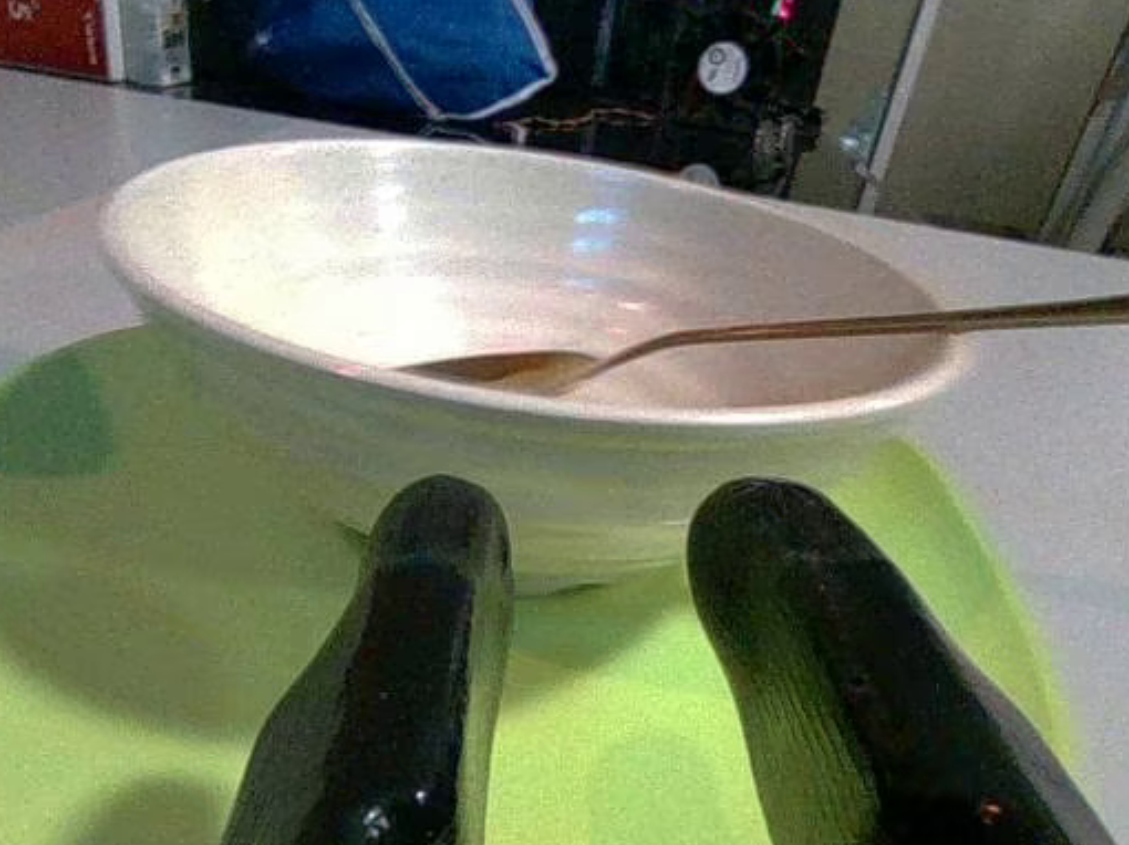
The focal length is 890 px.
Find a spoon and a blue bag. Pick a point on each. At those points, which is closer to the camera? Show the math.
Spoon: pixel (550, 372), depth: about 21.5 cm
Blue bag: pixel (401, 27), depth: about 69.4 cm
Comparison: 21.5 < 69.4
Closer: spoon
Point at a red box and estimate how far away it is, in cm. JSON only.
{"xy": [34, 5], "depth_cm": 66.0}
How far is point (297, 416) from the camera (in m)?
0.119
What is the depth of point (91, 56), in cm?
67.0
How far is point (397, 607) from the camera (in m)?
0.073
